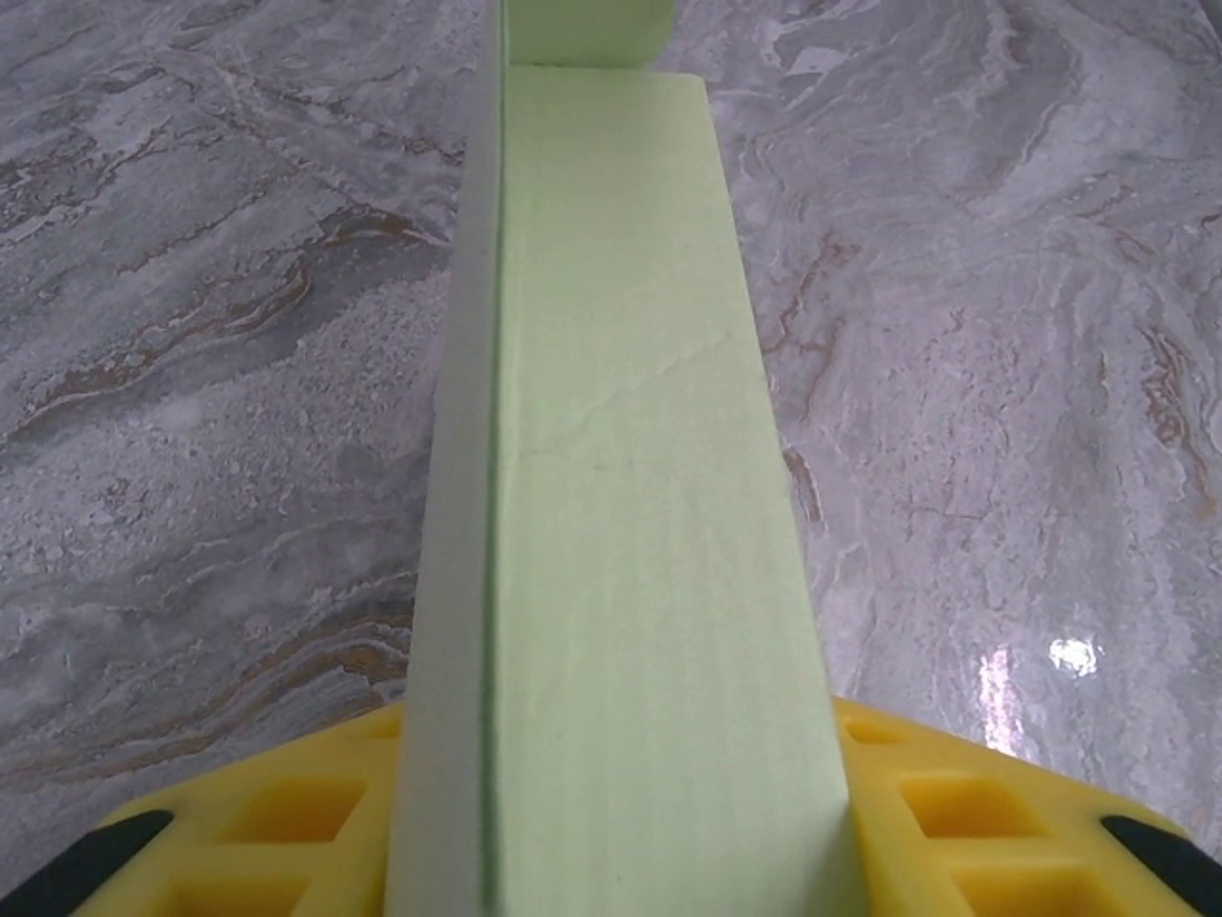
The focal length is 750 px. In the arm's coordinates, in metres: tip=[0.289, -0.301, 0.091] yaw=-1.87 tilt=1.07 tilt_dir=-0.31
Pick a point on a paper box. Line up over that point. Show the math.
Paper box: at (631, 440)
Going straight down, the gripper lands at: (630, 741)
Gap right in the image ≈ 0.000 m
Gap up in the image ≈ 0.022 m
Image right, in the arm's axes = (cos(yaw), sin(yaw)) = (cos(-1.87), sin(-1.87)) = (-0.295, -0.956)
Image up, in the arm's axes = (-sin(yaw), cos(yaw)) = (0.956, -0.295)
Move = gap right × image right + gap up × image up = 0.000 × (-0.295, -0.956) + 0.022 × (0.956, -0.295) = (0.021, -0.006) m
New position = tip + move = (0.289, -0.301) + (0.021, -0.006) = (0.310, -0.307) m
Distance to move = √(0.021² + (-0.006)²) = 0.022 m
Lined up before moving (within 0.02 m)? 0.022 ≥ 0.02, so no
